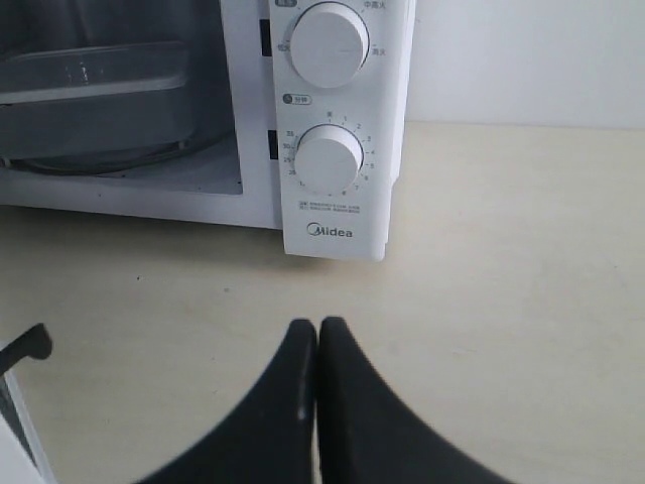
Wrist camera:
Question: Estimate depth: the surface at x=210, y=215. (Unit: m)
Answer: 0.436 metres.

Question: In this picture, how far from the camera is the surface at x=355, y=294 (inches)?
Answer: 15.3 inches.

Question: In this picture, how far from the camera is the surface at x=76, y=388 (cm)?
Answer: 32.3 centimetres.

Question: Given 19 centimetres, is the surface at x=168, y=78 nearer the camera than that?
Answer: No.

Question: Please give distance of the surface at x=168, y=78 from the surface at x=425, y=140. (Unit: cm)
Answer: 32.3 centimetres.

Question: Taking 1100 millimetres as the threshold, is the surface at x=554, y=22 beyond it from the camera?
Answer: No.

